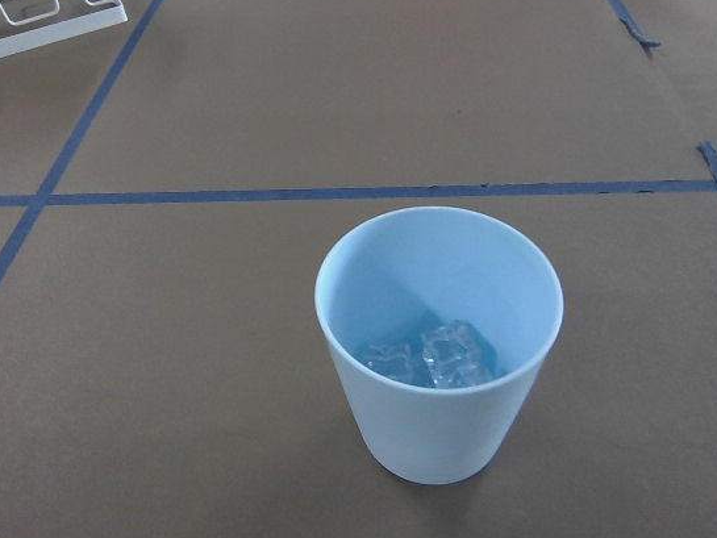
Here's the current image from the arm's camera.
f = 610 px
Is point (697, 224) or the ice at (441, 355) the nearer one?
the ice at (441, 355)
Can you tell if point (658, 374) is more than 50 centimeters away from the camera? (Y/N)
N
